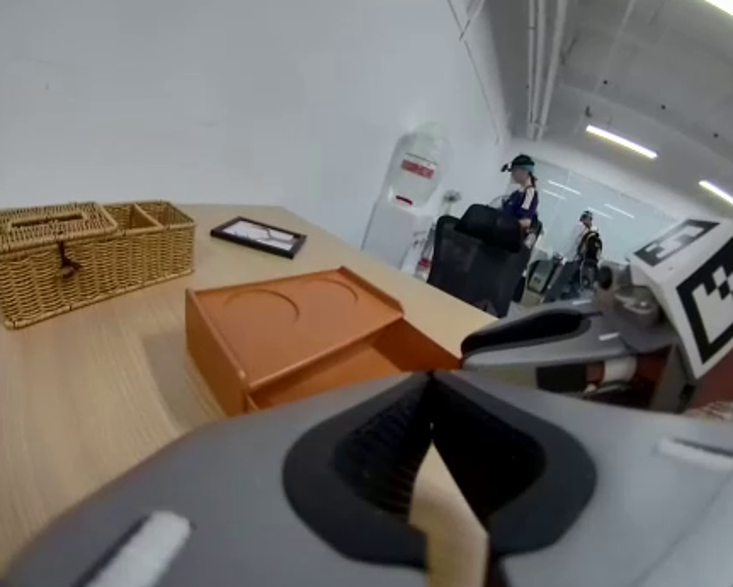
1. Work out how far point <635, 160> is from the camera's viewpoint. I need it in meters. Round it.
2.48m
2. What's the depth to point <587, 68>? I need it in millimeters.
1808mm
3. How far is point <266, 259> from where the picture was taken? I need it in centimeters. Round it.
55cm
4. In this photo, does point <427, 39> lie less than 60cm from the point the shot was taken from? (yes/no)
no
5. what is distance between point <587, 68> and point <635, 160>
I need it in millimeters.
1954mm
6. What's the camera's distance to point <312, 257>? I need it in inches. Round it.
25in
